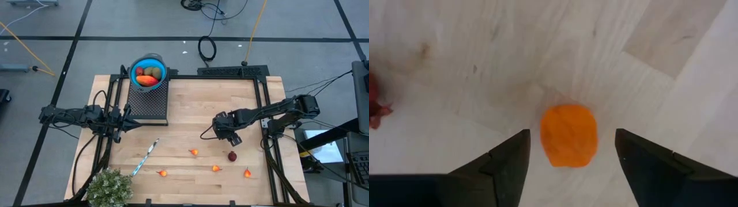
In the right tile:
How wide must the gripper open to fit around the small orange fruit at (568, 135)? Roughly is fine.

0.04 m.

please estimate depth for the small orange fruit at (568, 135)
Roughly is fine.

0.11 m.

